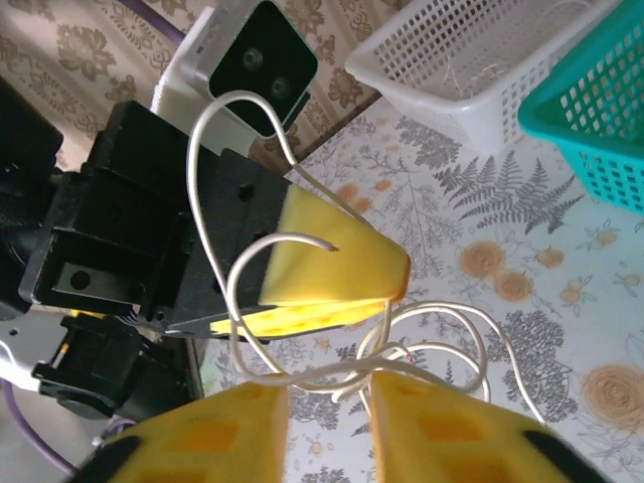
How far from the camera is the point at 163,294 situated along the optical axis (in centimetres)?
13.3

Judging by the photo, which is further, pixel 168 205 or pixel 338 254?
pixel 168 205

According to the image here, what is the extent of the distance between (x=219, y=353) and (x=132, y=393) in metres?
0.103

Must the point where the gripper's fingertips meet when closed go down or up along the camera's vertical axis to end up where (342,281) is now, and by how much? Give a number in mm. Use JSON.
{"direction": "up", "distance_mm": 25}

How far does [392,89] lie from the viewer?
41.8 centimetres

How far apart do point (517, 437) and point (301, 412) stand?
0.333m

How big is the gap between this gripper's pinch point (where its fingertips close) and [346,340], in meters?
0.300

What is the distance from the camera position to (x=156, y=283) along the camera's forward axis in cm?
13.3

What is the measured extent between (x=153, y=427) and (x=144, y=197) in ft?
0.269

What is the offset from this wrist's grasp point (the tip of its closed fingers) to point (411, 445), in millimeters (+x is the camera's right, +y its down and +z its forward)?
(12, -4, -33)

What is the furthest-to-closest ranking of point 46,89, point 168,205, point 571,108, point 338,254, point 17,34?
point 46,89 > point 17,34 > point 571,108 > point 168,205 > point 338,254

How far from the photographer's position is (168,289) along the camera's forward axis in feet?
0.439

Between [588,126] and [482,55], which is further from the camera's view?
[482,55]

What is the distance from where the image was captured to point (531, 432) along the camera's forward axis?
0.063 metres

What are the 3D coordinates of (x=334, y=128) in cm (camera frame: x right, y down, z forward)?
(1.7, -20.3, 70.8)

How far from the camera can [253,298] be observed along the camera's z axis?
10.4 cm

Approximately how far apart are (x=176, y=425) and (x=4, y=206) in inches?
5.70

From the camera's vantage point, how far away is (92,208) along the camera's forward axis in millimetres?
116

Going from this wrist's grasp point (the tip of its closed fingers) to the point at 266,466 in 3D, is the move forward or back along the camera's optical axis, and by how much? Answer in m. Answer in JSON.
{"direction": "back", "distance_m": 0.026}

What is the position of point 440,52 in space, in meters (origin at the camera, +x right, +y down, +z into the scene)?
(0.164, -0.268, 0.555)

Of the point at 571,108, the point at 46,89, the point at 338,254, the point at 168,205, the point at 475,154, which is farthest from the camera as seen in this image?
the point at 46,89

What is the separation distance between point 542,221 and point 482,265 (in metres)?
0.066

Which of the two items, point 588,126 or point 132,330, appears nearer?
point 588,126

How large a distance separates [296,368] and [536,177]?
0.307 metres

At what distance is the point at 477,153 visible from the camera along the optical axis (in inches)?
17.61

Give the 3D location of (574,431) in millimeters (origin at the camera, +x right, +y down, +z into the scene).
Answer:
(163, 124, 254)

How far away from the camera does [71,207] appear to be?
0.115m
